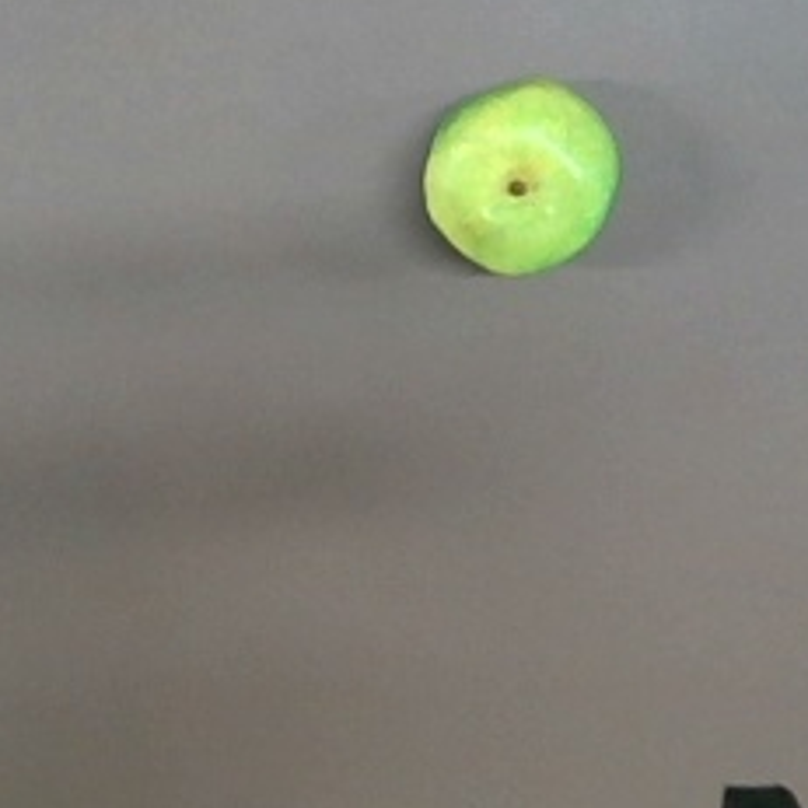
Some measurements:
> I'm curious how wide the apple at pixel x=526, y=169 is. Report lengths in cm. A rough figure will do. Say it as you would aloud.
eight centimetres
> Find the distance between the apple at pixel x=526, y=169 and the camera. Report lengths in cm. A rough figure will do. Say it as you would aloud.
fifty-two centimetres
